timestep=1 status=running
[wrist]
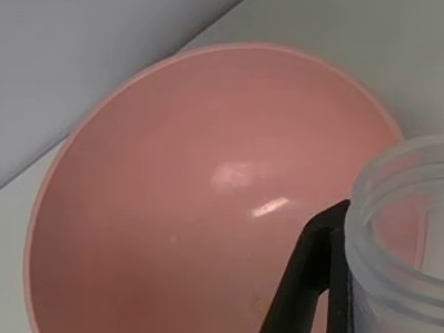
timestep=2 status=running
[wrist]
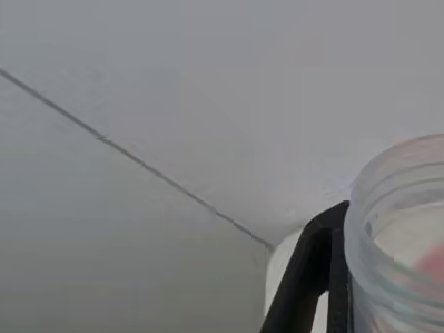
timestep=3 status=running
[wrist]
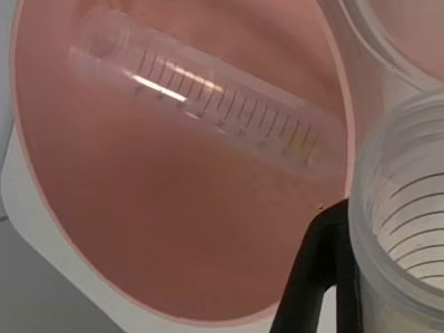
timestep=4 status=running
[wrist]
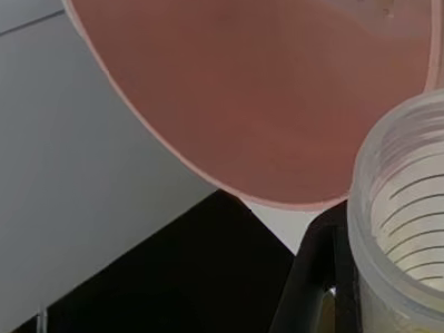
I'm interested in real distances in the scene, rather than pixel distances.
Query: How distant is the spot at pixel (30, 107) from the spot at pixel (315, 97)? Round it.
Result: 27 cm
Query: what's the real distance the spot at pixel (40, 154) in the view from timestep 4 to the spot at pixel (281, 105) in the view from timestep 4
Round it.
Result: 31 cm
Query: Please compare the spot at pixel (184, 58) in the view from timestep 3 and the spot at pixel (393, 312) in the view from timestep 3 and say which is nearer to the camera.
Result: the spot at pixel (393, 312) in the view from timestep 3
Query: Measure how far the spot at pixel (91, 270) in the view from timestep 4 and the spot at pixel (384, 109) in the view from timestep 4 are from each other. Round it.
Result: 59 cm
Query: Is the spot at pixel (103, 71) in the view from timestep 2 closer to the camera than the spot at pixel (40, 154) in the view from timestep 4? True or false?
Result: true
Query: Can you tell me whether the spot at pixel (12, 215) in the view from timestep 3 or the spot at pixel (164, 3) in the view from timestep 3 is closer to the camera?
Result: the spot at pixel (164, 3) in the view from timestep 3
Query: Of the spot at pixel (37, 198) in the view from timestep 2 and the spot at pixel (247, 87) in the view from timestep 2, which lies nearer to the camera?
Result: the spot at pixel (247, 87) in the view from timestep 2
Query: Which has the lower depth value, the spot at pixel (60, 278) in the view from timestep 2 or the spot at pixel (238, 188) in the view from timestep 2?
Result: the spot at pixel (238, 188) in the view from timestep 2
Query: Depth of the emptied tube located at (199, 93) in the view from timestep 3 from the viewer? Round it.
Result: 30 cm
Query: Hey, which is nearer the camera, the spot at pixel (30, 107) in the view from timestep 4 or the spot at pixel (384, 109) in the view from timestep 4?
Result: the spot at pixel (384, 109) in the view from timestep 4
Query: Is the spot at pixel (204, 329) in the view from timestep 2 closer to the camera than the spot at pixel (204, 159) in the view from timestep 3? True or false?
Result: false
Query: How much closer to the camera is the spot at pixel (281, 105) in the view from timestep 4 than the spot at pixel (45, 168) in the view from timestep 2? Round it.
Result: 17 cm
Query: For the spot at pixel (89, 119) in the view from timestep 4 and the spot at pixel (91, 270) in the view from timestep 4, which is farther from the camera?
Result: the spot at pixel (91, 270) in the view from timestep 4
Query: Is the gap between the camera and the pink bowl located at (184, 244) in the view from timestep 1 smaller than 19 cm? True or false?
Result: false
